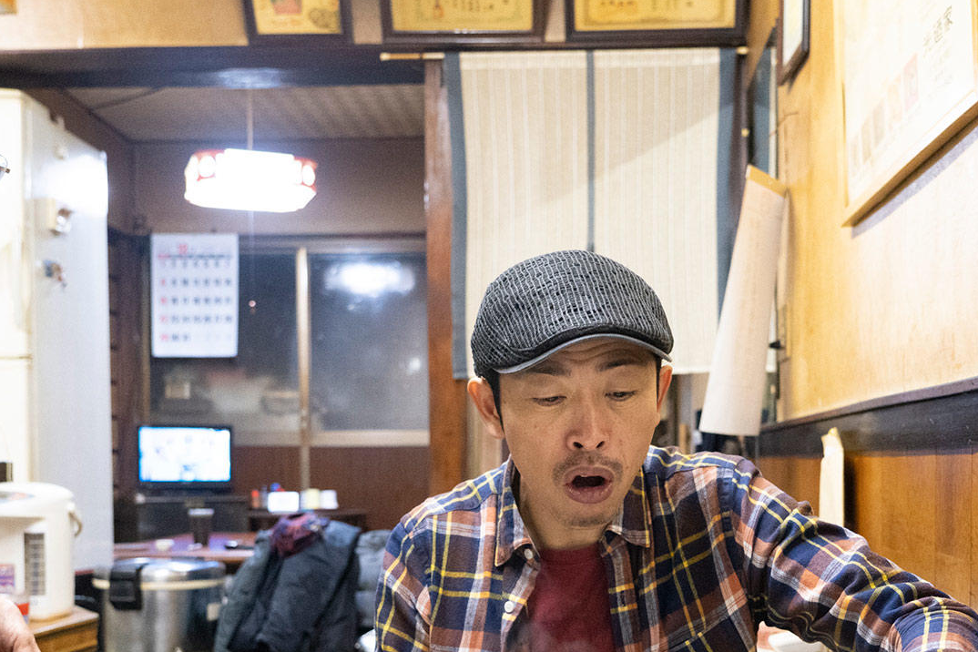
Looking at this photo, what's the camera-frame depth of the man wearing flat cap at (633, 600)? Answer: That's 1.51 m.
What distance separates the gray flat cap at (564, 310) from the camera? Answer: Approximately 1.32 m.
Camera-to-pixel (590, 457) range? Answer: It's 1.37 m away.
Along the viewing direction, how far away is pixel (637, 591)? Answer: About 1.51 m.
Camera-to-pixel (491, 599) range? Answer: It's about 1.51 m away.
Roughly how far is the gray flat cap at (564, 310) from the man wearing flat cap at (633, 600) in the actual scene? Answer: Roughly 0.37 m.
